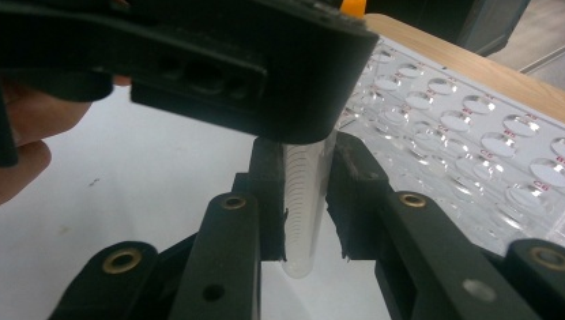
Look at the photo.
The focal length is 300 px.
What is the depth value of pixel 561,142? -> 14.8 centimeters.
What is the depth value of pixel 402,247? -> 6.3 centimeters.
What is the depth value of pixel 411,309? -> 6.3 centimeters.
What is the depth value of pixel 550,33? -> 196.9 centimeters.
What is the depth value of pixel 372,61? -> 20.6 centimeters.
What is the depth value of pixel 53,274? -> 17.5 centimeters.
